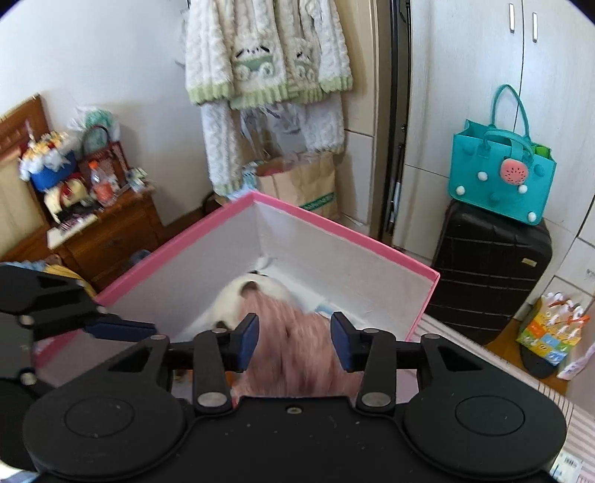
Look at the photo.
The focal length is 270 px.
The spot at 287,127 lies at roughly 1234 millimeters from the camera.
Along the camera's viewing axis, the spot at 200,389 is 59 millimeters out.
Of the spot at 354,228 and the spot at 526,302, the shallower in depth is the spot at 526,302.
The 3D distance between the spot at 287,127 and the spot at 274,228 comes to 1115 millimeters.
